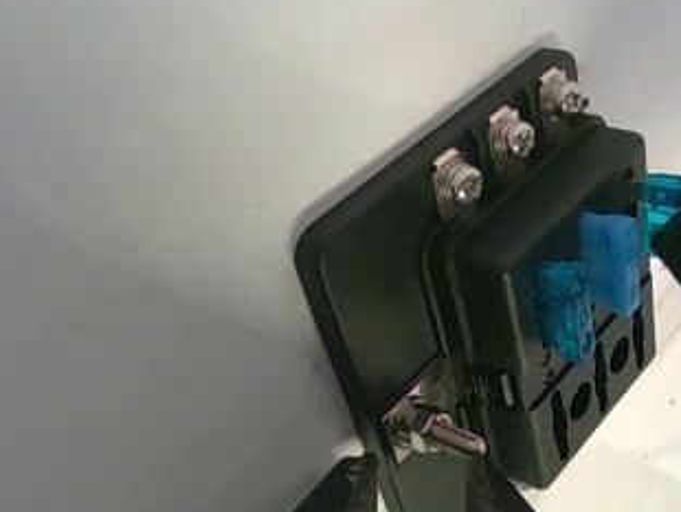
As far as I can tell, the surface at (528,326) is 14 cm from the camera.
As far as I can tell, the surface at (523,464) is 16 cm from the camera.
As far as I can tell, the surface at (427,352) is 15 cm from the camera.
As far as I can tell, the surface at (543,275) is 14 cm from the camera.
